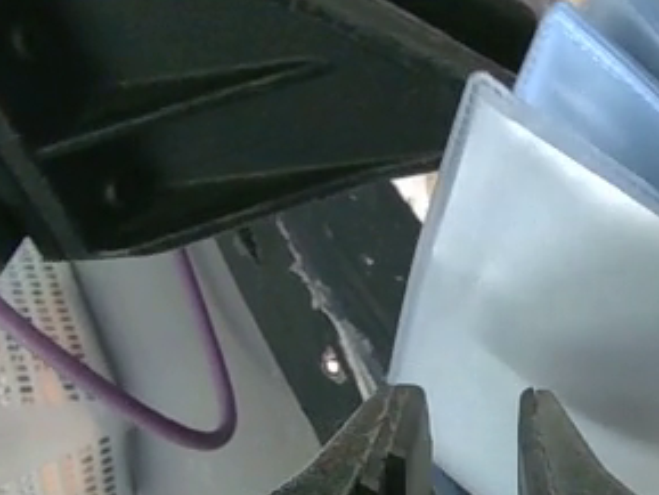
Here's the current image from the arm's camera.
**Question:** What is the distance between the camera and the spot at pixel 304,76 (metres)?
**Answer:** 0.163 m from the camera.

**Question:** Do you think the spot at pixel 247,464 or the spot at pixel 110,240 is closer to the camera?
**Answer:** That's the spot at pixel 110,240.

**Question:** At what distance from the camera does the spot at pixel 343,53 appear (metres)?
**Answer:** Somewhere near 0.159 m.

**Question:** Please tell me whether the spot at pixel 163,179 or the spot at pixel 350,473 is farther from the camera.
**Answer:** The more distant is the spot at pixel 163,179.

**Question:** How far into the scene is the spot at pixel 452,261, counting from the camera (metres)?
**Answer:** I'd say 0.150 m.

